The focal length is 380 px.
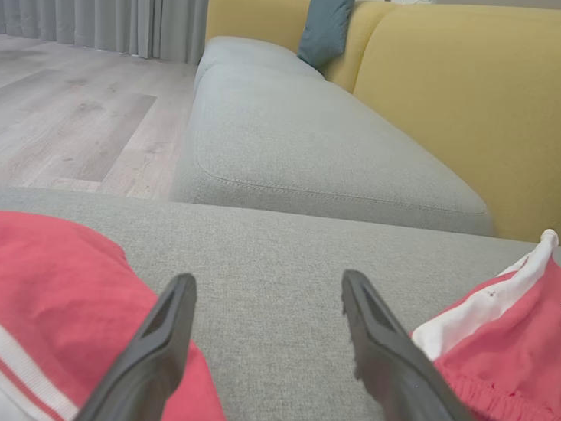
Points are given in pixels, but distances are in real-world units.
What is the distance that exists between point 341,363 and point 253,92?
855mm

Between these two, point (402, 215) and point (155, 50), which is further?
point (155, 50)

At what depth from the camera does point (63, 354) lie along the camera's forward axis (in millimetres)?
150

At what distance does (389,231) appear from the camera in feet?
1.405

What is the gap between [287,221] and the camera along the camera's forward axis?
40.6 centimetres

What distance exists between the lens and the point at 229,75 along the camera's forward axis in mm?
1187

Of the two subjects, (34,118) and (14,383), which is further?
(34,118)

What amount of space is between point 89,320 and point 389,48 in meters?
1.377

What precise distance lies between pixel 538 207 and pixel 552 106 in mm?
170

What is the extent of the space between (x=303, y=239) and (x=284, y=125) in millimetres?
429

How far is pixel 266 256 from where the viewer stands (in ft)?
1.049

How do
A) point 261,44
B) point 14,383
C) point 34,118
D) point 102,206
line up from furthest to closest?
1. point 261,44
2. point 34,118
3. point 102,206
4. point 14,383

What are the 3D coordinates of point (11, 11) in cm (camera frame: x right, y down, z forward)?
(-216.5, -161.5, 303.2)

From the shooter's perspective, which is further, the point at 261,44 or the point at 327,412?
the point at 261,44

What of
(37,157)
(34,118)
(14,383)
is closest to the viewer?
(14,383)

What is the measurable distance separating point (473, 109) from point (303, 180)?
0.489 m

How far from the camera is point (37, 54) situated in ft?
8.660

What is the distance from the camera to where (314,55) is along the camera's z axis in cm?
184.3

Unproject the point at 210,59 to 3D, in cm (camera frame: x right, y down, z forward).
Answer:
(-29.8, -64.1, 165.7)

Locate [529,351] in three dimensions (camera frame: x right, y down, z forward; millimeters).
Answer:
(150, 85, 220)

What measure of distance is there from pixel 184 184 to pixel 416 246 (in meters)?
0.366

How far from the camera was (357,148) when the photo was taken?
0.710 m

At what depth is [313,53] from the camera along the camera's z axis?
1851mm
